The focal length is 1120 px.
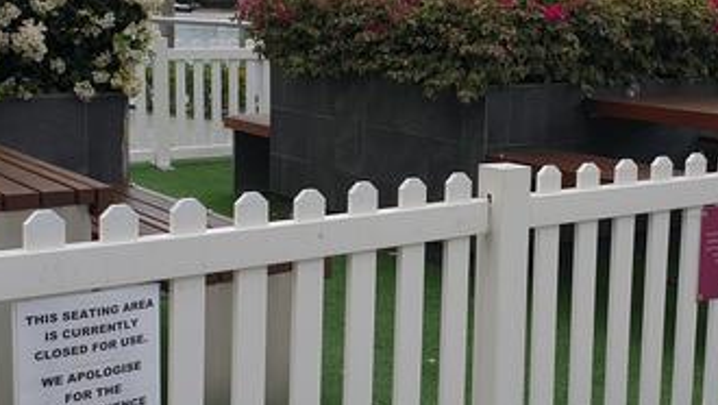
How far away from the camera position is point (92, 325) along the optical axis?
2418mm

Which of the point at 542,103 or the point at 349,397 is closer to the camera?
the point at 349,397

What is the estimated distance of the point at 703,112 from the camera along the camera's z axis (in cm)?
598

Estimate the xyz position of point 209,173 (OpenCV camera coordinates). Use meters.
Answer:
(-1.24, -0.25, 9.45)

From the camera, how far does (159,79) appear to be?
31.0ft

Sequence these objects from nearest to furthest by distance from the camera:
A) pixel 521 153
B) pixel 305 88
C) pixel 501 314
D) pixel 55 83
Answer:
pixel 501 314
pixel 55 83
pixel 521 153
pixel 305 88

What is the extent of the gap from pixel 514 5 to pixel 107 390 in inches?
168

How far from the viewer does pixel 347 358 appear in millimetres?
2888

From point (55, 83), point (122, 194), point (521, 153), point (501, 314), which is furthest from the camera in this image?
point (521, 153)

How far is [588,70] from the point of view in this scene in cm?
647

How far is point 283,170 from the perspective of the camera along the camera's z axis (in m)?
8.00

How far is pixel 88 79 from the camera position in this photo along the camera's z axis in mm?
5250

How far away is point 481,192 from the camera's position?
311 cm

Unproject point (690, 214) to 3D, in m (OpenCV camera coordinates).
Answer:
(1.08, 0.04, 3.57)

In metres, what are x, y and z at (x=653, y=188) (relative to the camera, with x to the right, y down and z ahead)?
(0.91, -0.04, 3.42)

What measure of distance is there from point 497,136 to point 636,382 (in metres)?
2.08

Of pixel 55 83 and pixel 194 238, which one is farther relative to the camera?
pixel 55 83

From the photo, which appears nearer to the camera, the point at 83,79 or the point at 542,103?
the point at 83,79

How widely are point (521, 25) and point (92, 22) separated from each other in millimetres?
2344

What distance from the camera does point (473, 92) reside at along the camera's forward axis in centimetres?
610

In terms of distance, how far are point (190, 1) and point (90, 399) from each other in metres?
37.4

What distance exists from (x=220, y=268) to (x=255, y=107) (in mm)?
7874

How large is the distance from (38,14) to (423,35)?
2.29 meters
